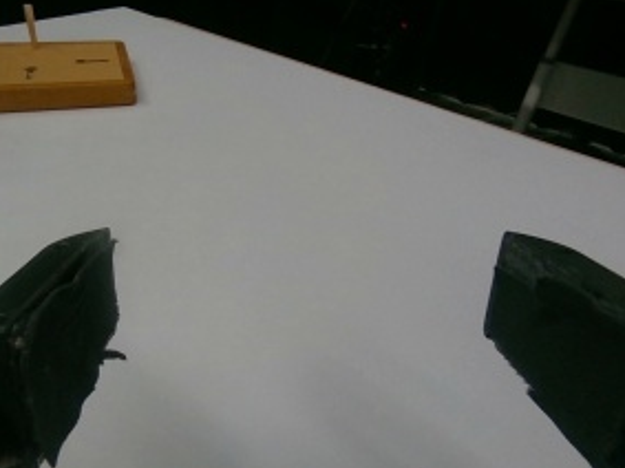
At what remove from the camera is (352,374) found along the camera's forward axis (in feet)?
0.701

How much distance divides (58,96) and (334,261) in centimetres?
27.4

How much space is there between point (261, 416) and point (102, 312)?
0.122 meters

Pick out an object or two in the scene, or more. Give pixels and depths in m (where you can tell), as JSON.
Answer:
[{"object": "board", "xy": [23, 76], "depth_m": 0.373}, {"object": "thin peg", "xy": [29, 20]}]

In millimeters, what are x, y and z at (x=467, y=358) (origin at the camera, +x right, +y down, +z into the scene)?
(70, 58, 232)

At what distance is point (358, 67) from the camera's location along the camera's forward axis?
6.164 ft

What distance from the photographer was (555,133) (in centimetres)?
181.1

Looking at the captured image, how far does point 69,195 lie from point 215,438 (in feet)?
0.620

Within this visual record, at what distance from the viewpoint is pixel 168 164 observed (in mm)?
332

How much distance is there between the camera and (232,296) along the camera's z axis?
0.784ft

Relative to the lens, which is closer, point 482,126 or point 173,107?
point 173,107

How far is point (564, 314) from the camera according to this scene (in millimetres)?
77

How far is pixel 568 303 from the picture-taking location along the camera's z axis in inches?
3.01

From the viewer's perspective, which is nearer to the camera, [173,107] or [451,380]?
[451,380]

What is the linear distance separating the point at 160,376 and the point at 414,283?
0.468ft

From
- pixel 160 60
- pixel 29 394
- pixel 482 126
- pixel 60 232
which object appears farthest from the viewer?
pixel 160 60

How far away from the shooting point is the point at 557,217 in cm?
34.6

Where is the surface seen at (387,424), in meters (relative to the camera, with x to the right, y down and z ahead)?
(0.029, 0.076, 0.196)
